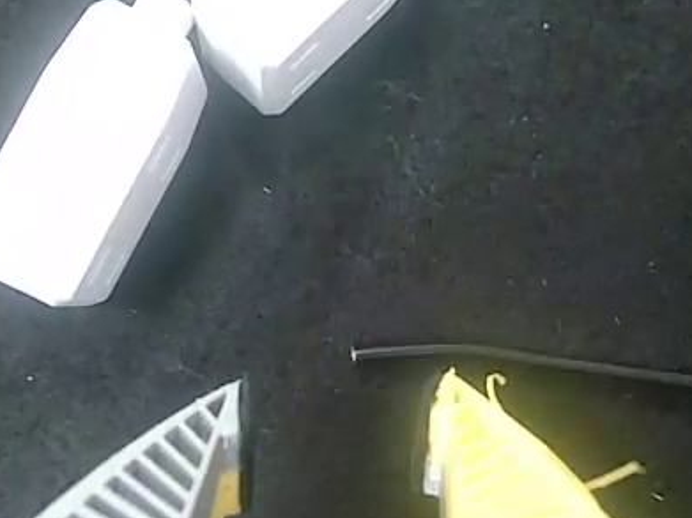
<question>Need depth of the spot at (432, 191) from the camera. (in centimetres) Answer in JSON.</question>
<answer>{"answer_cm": 16.4}</answer>
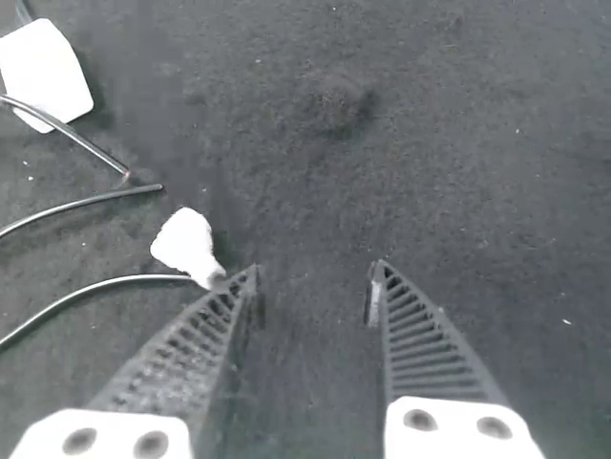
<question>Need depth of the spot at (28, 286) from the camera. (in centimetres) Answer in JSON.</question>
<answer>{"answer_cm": 19.0}</answer>
